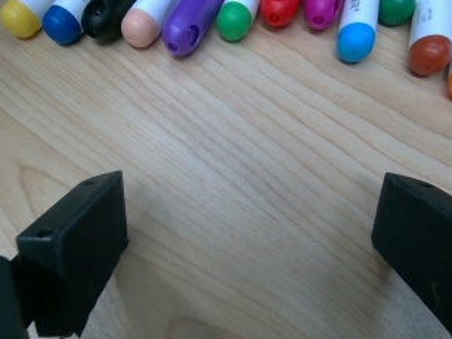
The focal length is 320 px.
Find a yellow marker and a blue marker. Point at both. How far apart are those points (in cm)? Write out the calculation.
Yellow marker: pixel (15, 18), depth ≈ 13.7 cm
Blue marker: pixel (358, 19), depth ≈ 12.9 cm
Difference in the image plane ≈ 14.4 cm
Depth difference = 13.7 − 12.9 = 0.8 cm
Total distance = √(difference in the image plane² + depth difference²) = √(14.4² + 0.8²) = 14.4 cm
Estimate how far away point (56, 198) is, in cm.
10.9
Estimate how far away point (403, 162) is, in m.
0.114
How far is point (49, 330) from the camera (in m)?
0.063
